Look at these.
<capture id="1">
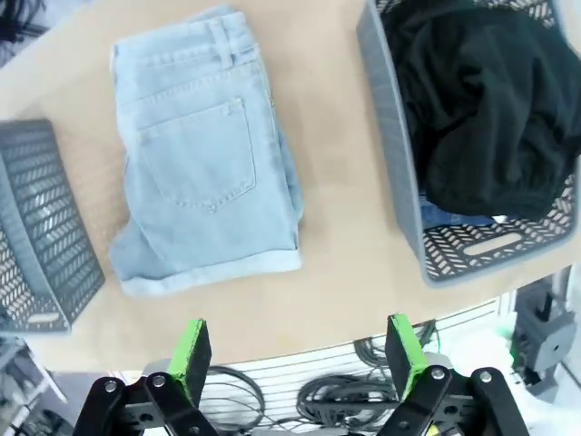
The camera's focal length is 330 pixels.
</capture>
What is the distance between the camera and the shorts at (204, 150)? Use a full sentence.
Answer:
Relative to the camera, the shorts at (204, 150) sits at a depth of 37.3 cm.
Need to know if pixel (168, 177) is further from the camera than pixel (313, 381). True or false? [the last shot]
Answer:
false
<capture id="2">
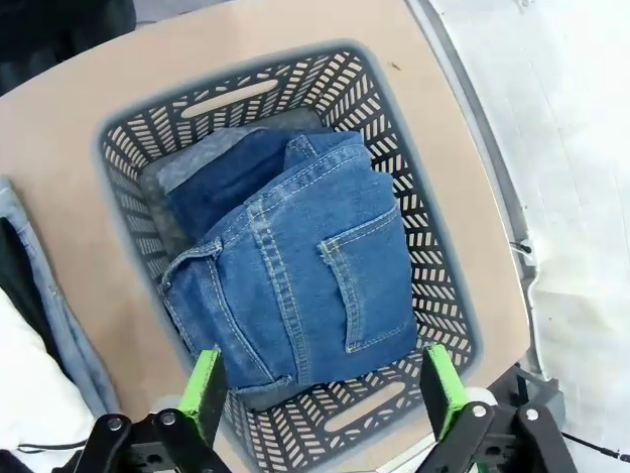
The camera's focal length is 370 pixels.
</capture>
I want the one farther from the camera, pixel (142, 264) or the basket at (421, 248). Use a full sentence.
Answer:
Of pixel (142, 264) and the basket at (421, 248), the more distant from the viewpoint is the basket at (421, 248).
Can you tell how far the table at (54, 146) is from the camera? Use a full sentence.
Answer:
From where the picture was taken, the table at (54, 146) is about 29.8 cm away.
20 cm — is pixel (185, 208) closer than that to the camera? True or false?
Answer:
false
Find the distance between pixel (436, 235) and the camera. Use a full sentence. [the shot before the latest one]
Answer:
Looking through the camera, pixel (436, 235) is about 39.7 cm away.
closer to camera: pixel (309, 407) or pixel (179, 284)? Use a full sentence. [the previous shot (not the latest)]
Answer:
Between pixel (309, 407) and pixel (179, 284), the one that comes first in depth is pixel (179, 284).
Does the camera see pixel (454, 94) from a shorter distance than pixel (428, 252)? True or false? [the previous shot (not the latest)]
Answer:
true
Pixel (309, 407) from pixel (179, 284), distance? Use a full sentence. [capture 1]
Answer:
The Euclidean distance from pixel (309, 407) to pixel (179, 284) measures 48.5 cm.
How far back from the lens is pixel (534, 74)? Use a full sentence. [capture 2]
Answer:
In camera coordinates, pixel (534, 74) has a depth of 118.5 cm.
